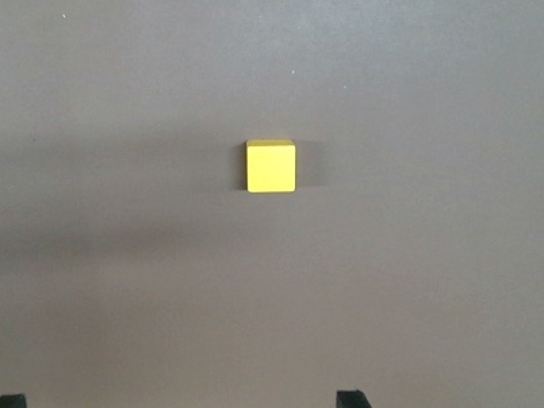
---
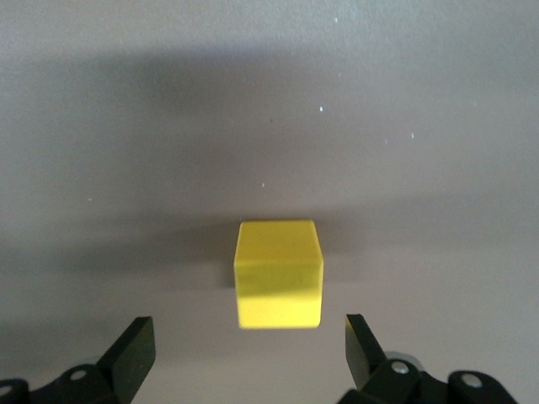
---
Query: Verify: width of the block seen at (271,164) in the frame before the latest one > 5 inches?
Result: no
